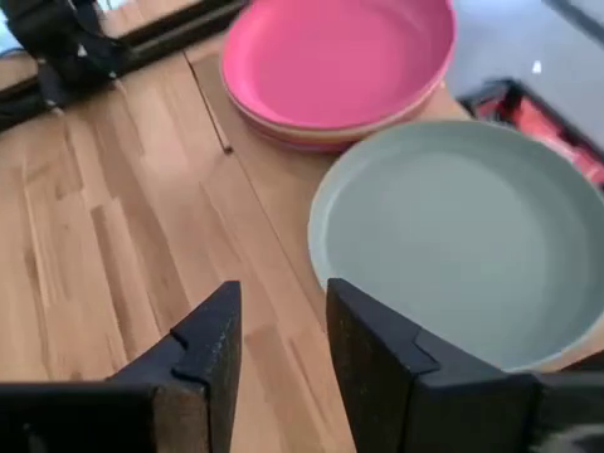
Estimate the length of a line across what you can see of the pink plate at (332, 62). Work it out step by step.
True size ~ 18.8 cm
Edge pixels: (223, 64), (447, 64)
Apparent size = 447 - 223 = 224 px
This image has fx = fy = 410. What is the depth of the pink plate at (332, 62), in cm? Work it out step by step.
Distance from the camera = focal length * true size / apparent size = 410 * 18.8 / 224 = 34.4 cm
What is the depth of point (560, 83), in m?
1.326
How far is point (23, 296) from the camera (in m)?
0.525
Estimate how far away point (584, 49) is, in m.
1.366
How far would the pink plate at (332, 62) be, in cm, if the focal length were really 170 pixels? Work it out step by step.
Distance from the camera = focal length * true size / apparent size = 170 * 18.8 / 224 = 14.3 cm
